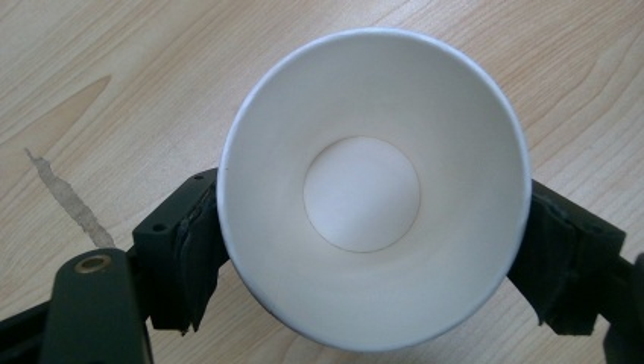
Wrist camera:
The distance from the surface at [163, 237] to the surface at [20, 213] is 143 mm.
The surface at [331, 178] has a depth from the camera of 129 mm.
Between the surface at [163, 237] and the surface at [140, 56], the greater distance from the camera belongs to the surface at [140, 56].
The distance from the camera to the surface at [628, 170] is 158 mm.
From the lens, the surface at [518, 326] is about 155 mm away.
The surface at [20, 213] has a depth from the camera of 154 mm.
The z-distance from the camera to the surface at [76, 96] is 156 mm.
